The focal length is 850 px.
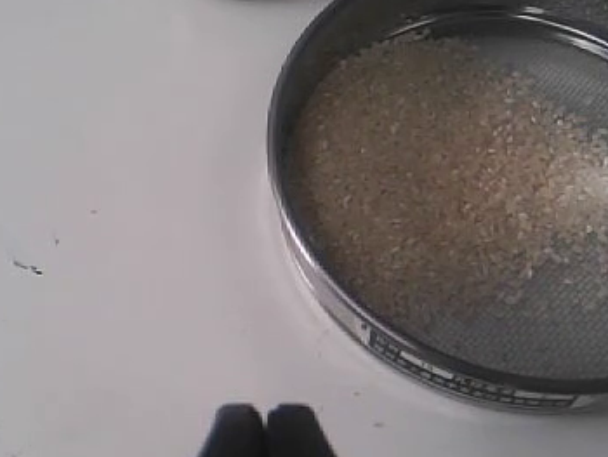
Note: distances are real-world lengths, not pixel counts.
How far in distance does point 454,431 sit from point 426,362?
0.125 feet

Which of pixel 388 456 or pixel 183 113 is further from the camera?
pixel 183 113

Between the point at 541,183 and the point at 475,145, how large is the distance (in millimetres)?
33

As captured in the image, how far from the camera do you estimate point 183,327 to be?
34.9cm

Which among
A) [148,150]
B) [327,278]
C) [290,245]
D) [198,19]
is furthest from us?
[198,19]

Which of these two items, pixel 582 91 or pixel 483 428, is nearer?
pixel 483 428

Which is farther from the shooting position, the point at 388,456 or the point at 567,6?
the point at 567,6

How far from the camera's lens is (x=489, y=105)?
1.323 ft

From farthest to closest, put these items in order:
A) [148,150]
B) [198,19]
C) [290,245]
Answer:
[198,19]
[148,150]
[290,245]

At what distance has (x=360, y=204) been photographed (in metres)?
0.373

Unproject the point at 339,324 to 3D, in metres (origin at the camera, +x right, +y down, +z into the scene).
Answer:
(0.014, 0.039, 0.346)

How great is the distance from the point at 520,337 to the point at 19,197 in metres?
0.223

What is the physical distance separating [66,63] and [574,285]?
25.4 centimetres

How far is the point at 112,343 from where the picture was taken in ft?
1.129

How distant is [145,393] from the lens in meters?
0.335

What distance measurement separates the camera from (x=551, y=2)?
41.1 centimetres

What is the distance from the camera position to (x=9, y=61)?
0.411 metres

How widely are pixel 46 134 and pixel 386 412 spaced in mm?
199

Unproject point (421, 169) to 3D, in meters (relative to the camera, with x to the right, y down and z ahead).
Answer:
(0.052, -0.026, 0.384)

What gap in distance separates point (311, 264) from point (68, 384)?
110 millimetres

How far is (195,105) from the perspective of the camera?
0.402 meters

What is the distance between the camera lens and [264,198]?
379mm

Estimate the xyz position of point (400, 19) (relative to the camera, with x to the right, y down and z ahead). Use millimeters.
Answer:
(45, -98, 407)
